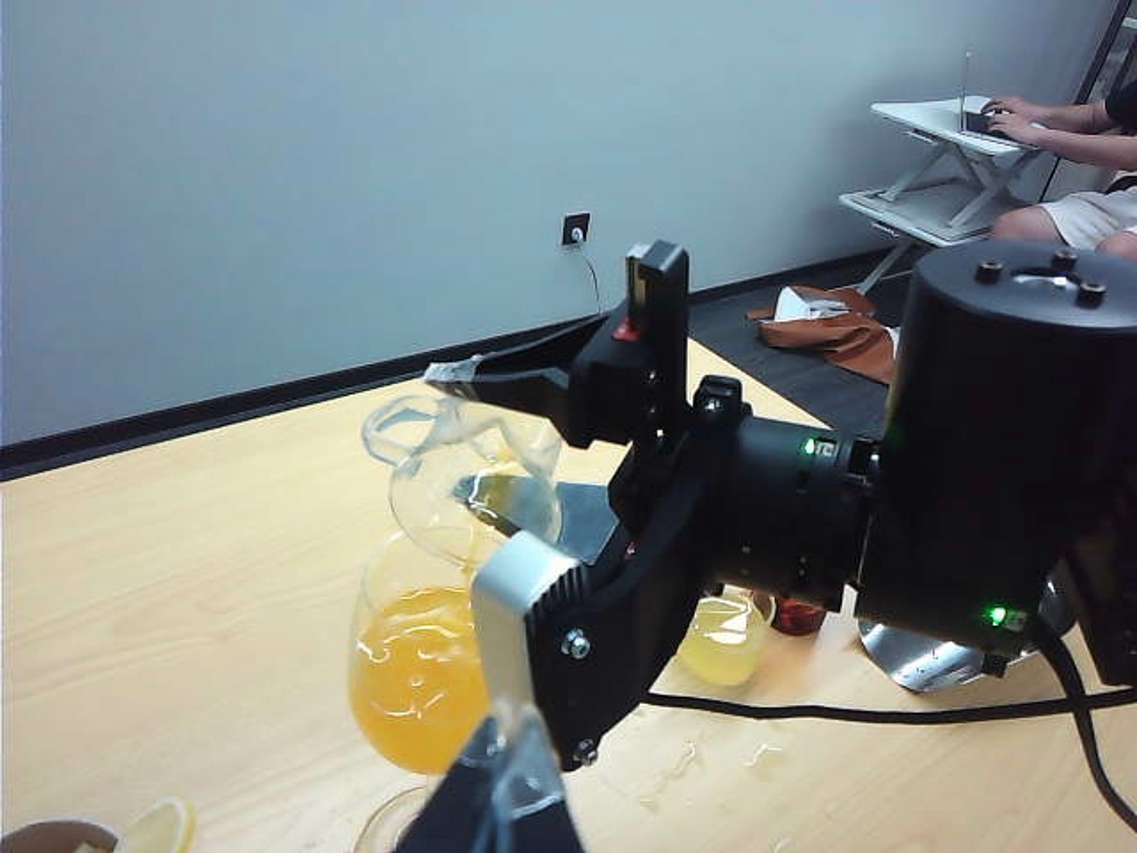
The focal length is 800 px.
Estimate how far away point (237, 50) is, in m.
1.606
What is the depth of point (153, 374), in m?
1.885
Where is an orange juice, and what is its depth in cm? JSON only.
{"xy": [416, 688], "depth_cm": 32.0}
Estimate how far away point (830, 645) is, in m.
0.591
